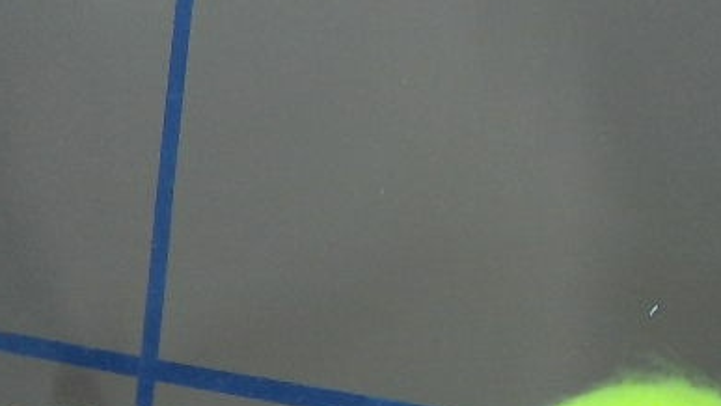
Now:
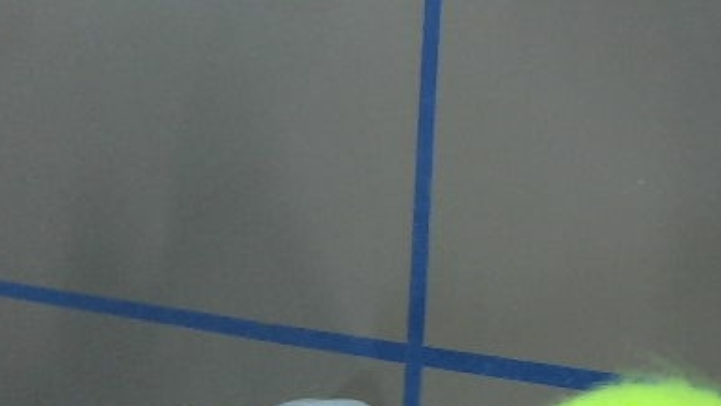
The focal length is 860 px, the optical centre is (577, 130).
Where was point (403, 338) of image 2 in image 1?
[136, 350]
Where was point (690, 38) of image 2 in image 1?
[437, 41]
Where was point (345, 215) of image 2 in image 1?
[85, 216]
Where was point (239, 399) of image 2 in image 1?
out of view
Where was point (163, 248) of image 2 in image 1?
out of view
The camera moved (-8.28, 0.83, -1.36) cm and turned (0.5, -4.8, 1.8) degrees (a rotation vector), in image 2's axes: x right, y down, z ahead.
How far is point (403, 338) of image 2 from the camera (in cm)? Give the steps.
Match in image 1: (136, 350)
Lens distortion: small
Without the rotation = (136, 350) rotated by (-0.5, 4.8, -1.8) degrees = (229, 362)
Disparity in x = 229 - 403 = -174 px
Pixels from centre = 229 - 577 = -348 px
Depth = (focal length * move right - pixels from centre * move ahead) / disparity = (860 * (-8.28) - (-348) * (-1.36)) / (-174) = (-7120.8 - 473.28) / (-174) = -7594.08 / (-174) = 43.6 cm
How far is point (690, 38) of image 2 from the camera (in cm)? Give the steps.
Match in image 1: (437, 41)
Lens distortion: small
Without the rotation = (437, 41) rotated by (-0.5, 4.8, -1.8) degrees = (508, 53)
Disparity in x = 508 - 690 = -182 px
Pixels from centre = 508 - 577 = -69 px
Depth = (focal length * move right - pixels from centre * move ahead) / disparity = (860 * (-8.28) - (-69) * (-1.36)) / (-182) = (-7120.8 - 93.84) / (-182) = -7214.64 / (-182) = 39.6 cm
